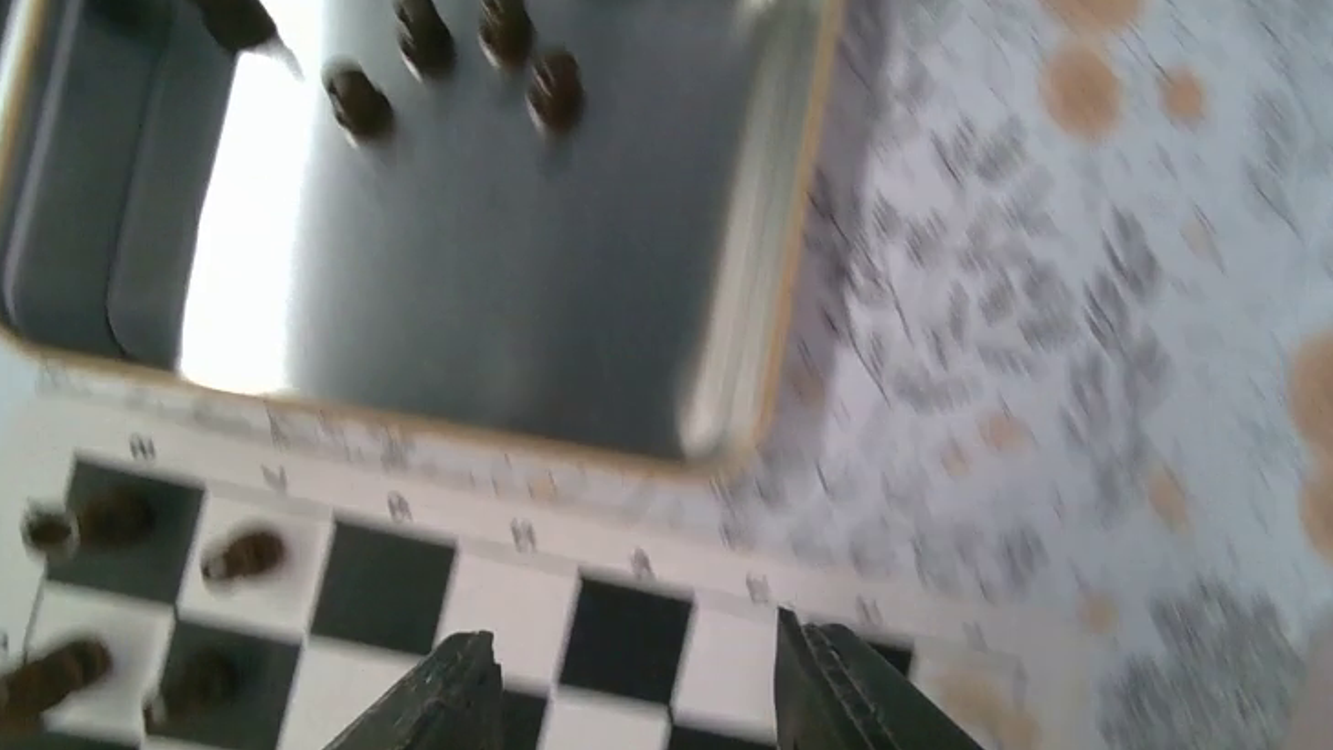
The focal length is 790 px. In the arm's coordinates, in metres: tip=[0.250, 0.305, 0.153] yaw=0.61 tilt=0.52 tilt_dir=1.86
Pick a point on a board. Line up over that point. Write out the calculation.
Board: at (628, 611)
Spot straight below the gripper: (578, 531)
Gap right in the image ≈ 0.014 m
Gap up in the image ≈ -0.025 m
Image right, in the arm's axes = (cos(yaw), sin(yaw)) = (cos(0.61), sin(0.61)) = (0.820, 0.573)
Image up, in the arm's axes = (-sin(yaw), cos(yaw)) = (-0.573, 0.820)
Move = gap right × image right + gap up × image up = 0.014 × (0.820, 0.573) + (-0.025) × (-0.573, 0.820) = (0.026, -0.012) m
New position = tip + move = (0.250, 0.305) + (0.026, -0.012) = (0.276, 0.293) m
Distance to move = √(0.026² + (-0.012)²) = 0.029 m
Lined up to begin with (within 0.02 m)? 0.029 ≥ 0.02, so no
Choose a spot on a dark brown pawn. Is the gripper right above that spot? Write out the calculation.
Dark brown pawn: at (558, 75)
Spot straight below the gripper: (578, 531)
Gap right in the image ≈ -0.005 m
Gap up in the image ≈ 0.135 m
Image right, in the arm's axes = (cos(yaw), sin(yaw)) = (cos(0.61), sin(0.61)) = (0.820, 0.573)
Image up, in the arm's axes = (-sin(yaw), cos(yaw)) = (-0.573, 0.820)
Move = gap right × image right + gap up × image up = -0.005 × (0.820, 0.573) + 0.135 × (-0.573, 0.820) = (-0.081, 0.108) m
New position = tip + move = (0.250, 0.305) + (-0.081, 0.108) = (0.169, 0.413) m
Distance to move = √((-0.081)² + 0.108²) = 0.135 m
Lined up (within 0.02 m)? 0.135 ≥ 0.02, so no
